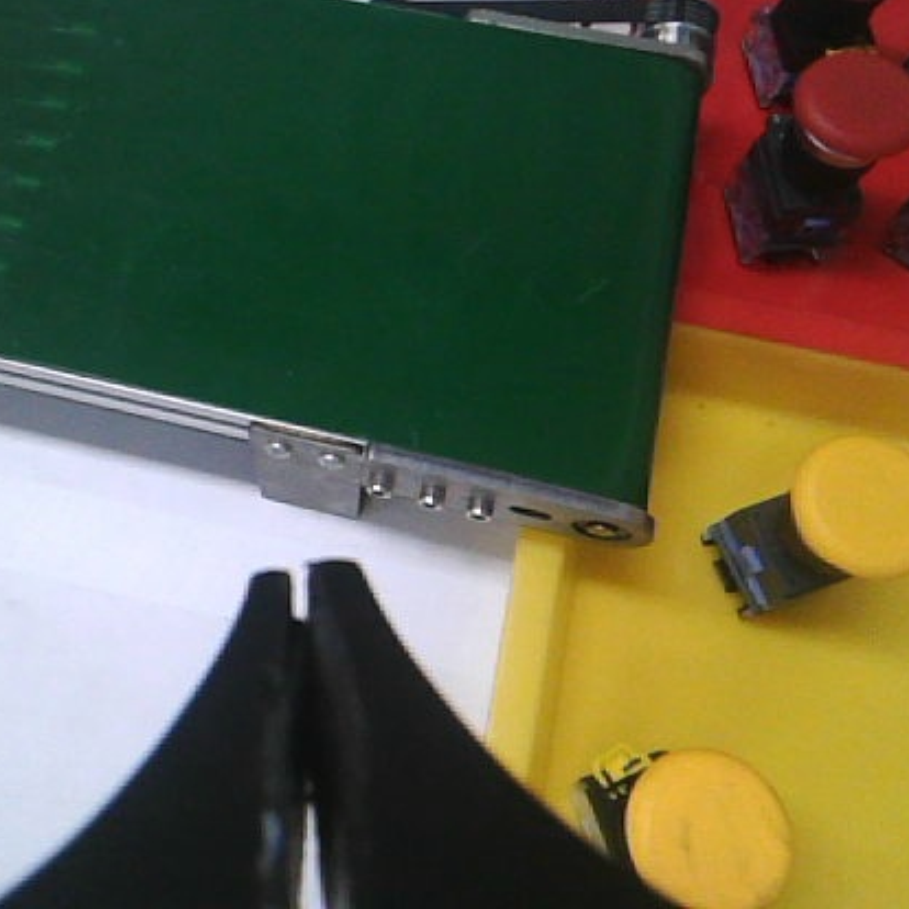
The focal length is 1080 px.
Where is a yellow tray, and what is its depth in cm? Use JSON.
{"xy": [861, 694], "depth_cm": 33.6}
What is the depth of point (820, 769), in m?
0.328
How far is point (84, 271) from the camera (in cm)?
32.2
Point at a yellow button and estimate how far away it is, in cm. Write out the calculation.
Pixel: (866, 503)
Edge pixels: (867, 438), (867, 576)
Apparent span = 576 - 438 = 138 px
Actual span ≈ 3.6 cm
Distance = focal length × actual span / apparent span = 1080 × 3.6 / 138 = 28.2 cm
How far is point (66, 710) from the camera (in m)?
0.341
